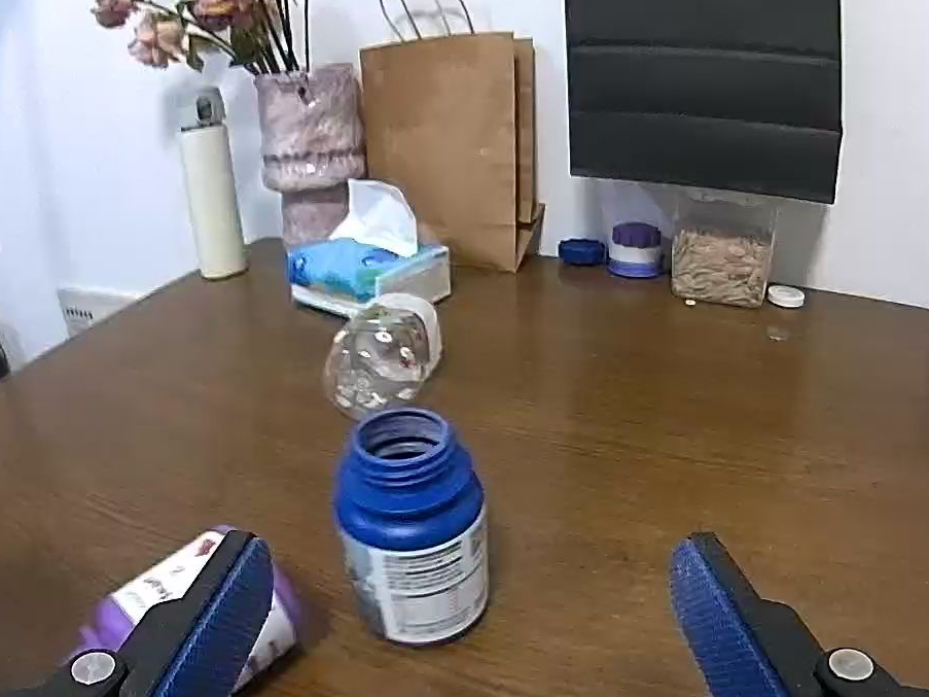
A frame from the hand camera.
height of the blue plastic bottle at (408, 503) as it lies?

approximately 3.8 inches

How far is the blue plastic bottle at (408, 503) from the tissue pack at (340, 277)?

approximately 14.8 inches

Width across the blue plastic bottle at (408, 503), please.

approximately 2.3 inches

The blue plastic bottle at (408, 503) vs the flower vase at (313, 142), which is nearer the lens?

the blue plastic bottle

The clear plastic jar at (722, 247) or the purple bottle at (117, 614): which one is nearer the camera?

the purple bottle

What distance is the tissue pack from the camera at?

approximately 22.6 inches

